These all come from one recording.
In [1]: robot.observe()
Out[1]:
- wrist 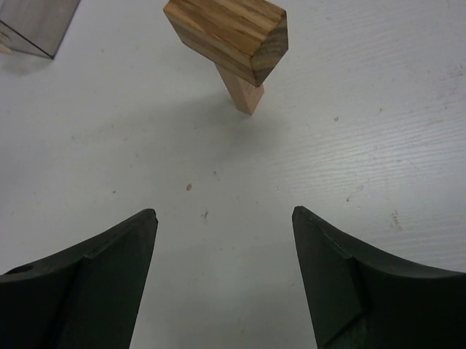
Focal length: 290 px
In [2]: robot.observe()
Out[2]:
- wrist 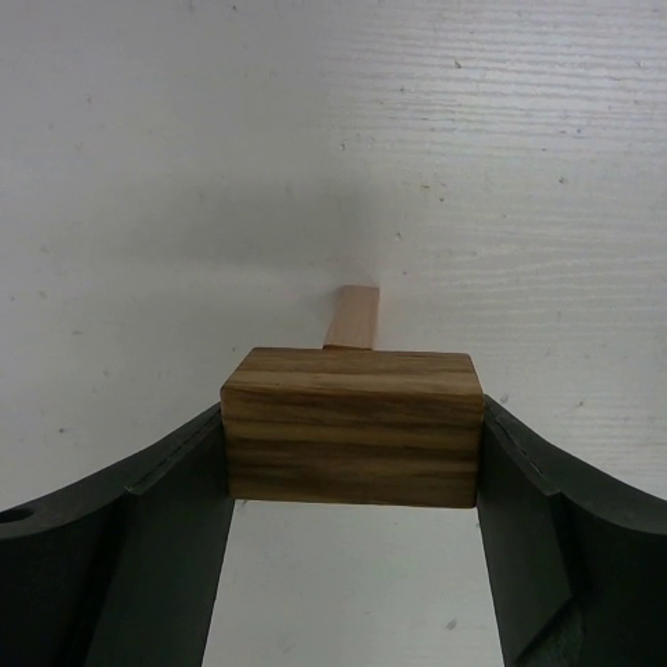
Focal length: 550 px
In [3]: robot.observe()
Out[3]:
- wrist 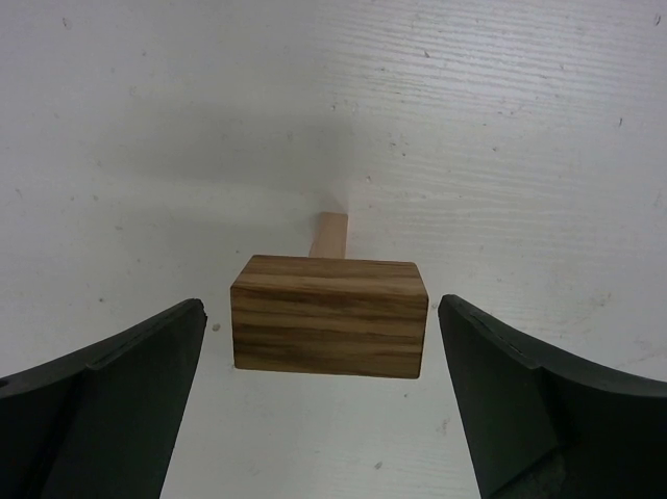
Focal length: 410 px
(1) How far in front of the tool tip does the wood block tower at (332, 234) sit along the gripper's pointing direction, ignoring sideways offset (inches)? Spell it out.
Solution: Two inches.
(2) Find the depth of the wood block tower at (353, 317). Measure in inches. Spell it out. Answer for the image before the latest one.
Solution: Eight inches.
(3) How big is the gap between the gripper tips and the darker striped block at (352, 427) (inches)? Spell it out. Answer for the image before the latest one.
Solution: One inch.
